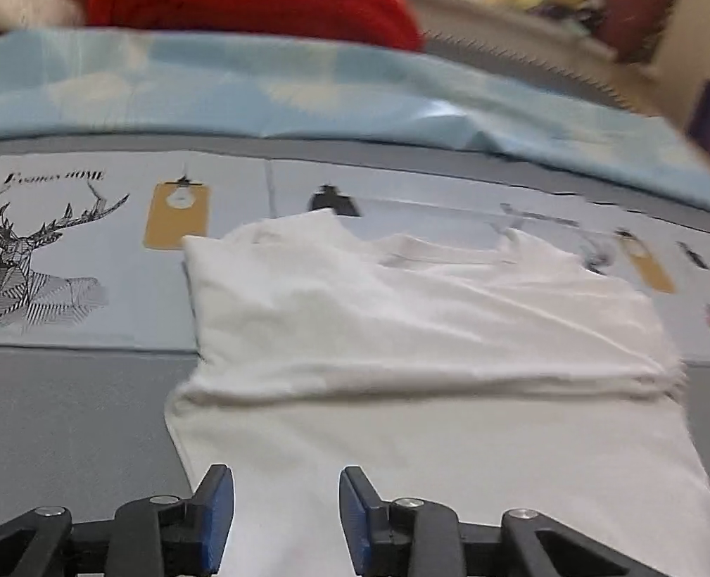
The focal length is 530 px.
**Question:** Which is closest to the camera between the light blue folded cover at column 233, row 93 and the small white T-shirt at column 416, row 332?
**Answer:** The small white T-shirt.

**Question:** Is the spot at pixel column 648, row 47 nearer to the camera than the spot at pixel column 680, row 464, or the other way round?
**Answer:** The spot at pixel column 680, row 464.

**Question:** Please estimate how far the small white T-shirt at column 416, row 332 lies from the spot at pixel column 154, row 64. Measure in centimetres.
**Answer:** The distance is about 62.2 centimeters.

**Question:** Looking at this photo, is the spot at pixel column 193, row 206 farther from the camera than the spot at pixel column 313, row 299?
**Answer:** yep

**Question:** In the actual world, the light blue folded cover at column 233, row 93 is how far from the spot at pixel column 313, row 299? Measure in centimetres.
**Answer:** I'd say 45.0 centimeters.

**Question:** Measure the straight-line distance from the spot at pixel column 193, row 206 to the spot at pixel column 680, row 464. Measure in centimetres.
**Answer:** The distance is about 56.3 centimeters.

**Question:** How far from the camera would you say the spot at pixel column 154, row 64 is? Measure in centimetres.
**Answer:** Roughly 74.0 centimeters from the viewpoint.

